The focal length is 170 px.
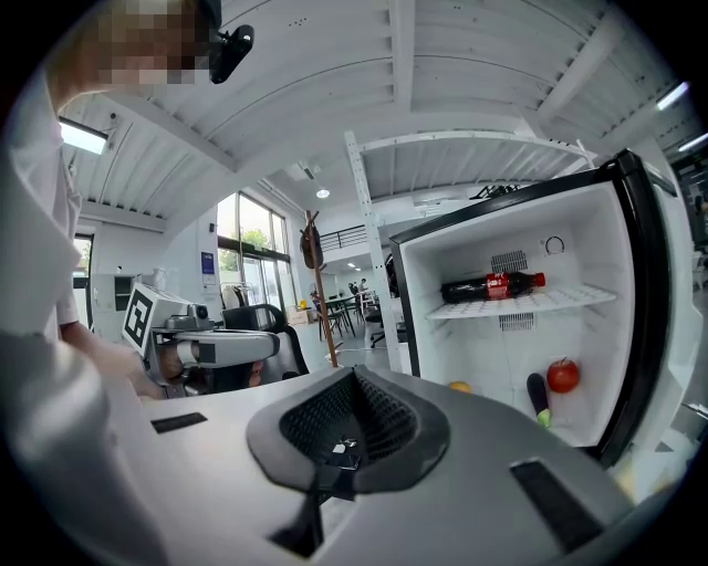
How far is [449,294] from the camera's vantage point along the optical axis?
15.44 inches

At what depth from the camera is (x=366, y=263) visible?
20.413 ft

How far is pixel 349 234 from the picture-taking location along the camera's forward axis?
6.410m

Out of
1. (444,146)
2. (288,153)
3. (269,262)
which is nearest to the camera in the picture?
(444,146)

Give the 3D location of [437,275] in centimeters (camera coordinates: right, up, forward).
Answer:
(21.4, 2.1, 40.4)

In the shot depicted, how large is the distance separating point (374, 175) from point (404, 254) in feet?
2.885

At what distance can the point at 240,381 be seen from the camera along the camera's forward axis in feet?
0.492

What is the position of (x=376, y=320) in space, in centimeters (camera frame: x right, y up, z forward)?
(29.9, -48.7, 221.1)

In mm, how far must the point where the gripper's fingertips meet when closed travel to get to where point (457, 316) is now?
272

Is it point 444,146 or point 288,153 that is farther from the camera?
point 288,153

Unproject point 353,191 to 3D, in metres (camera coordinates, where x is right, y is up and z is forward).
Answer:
(-0.037, 3.459, 5.805)

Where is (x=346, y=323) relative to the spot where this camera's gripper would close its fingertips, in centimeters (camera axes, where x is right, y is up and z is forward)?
(-16.6, -84.0, 361.5)

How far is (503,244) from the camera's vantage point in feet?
1.060

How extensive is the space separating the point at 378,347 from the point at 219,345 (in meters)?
2.419

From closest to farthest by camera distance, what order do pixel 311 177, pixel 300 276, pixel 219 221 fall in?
1. pixel 219 221
2. pixel 311 177
3. pixel 300 276

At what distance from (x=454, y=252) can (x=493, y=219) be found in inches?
8.43

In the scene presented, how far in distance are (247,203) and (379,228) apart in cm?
539.0

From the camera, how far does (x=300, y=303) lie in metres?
5.930

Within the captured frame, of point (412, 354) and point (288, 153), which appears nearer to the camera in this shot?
point (412, 354)

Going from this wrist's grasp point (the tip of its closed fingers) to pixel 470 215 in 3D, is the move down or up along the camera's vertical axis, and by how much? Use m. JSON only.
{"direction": "up", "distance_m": 0.161}

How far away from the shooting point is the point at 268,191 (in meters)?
4.629

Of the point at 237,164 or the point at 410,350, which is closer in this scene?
the point at 410,350

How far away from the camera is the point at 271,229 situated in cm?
538.7

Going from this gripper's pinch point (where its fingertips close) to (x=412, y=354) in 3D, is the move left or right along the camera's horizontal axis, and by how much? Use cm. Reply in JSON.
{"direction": "right", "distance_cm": 12.8}

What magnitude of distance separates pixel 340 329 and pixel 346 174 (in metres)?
4.758

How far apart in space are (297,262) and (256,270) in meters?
1.915

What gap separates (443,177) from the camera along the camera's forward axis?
3.406 feet
